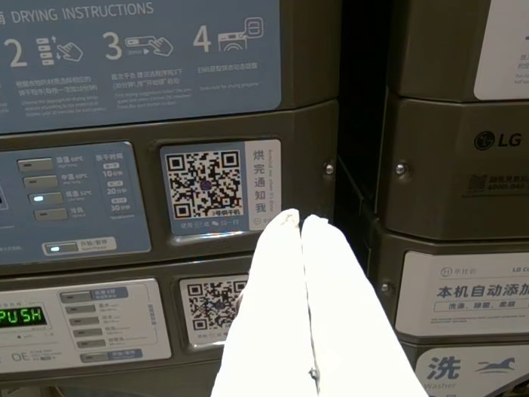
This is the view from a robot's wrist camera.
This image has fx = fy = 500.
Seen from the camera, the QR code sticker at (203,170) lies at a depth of 16.5 in.
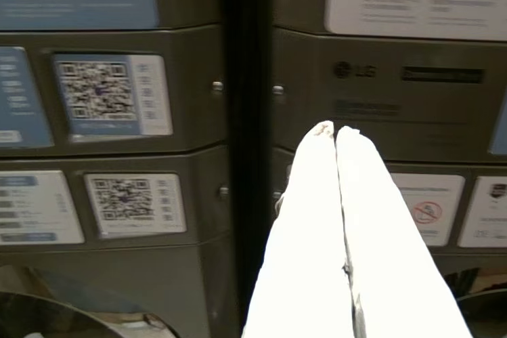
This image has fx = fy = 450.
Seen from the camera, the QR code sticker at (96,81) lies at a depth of 16.8 in.
